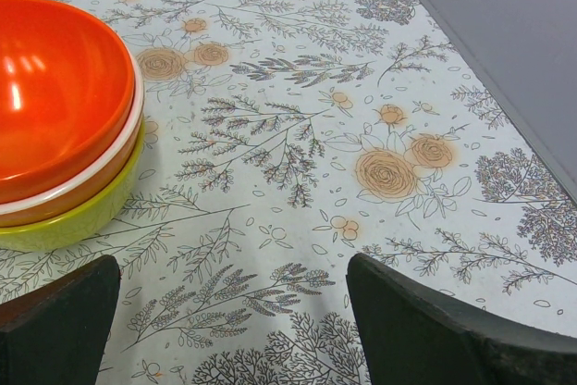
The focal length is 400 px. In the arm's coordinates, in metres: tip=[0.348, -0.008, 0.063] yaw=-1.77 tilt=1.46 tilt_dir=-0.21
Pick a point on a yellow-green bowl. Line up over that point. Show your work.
Yellow-green bowl: at (57, 232)
Spot straight below the gripper: (227, 318)
Error right in the image ≈ -0.077 m
Error up in the image ≈ 0.024 m
Image right, in the arm's axes = (cos(yaw), sin(yaw)) = (cos(-1.77), sin(-1.77)) = (-0.198, -0.980)
Image up, in the arm's axes = (-sin(yaw), cos(yaw)) = (0.980, -0.198)
Move = error right × image right + error up × image up = -0.077 × (-0.198, -0.980) + 0.024 × (0.980, -0.198) = (0.039, 0.071) m
Goal = tip + move = (0.348, -0.008) + (0.039, 0.071) = (0.387, 0.063) m
Distance to move = √(0.039² + 0.071²) = 0.081 m
Lined up already (within 0.02 m)? 0.081 ≥ 0.02, so no
